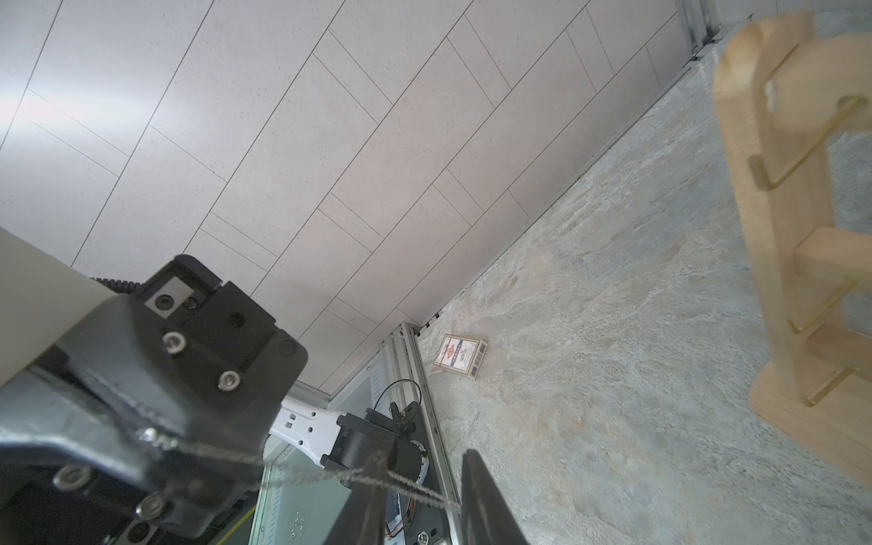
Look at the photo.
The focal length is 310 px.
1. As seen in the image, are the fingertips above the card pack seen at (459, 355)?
No.
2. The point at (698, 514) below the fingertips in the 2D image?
Yes.
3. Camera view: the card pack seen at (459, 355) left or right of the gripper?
Right, as far as I can tell.
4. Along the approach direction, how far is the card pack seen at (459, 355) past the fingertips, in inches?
14.2 inches along the approach axis.
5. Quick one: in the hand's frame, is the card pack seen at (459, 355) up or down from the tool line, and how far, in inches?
Move the gripper 9.6 inches down.
